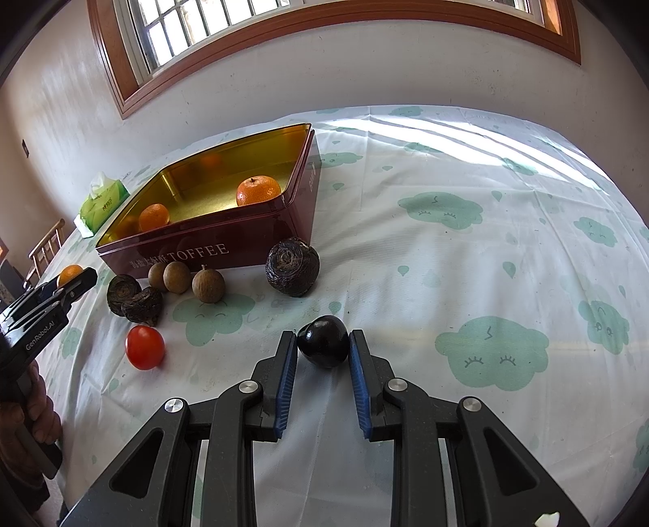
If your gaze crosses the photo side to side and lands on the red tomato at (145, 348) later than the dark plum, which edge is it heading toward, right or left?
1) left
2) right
1
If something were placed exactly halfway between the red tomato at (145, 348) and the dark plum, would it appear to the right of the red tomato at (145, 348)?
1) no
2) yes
2
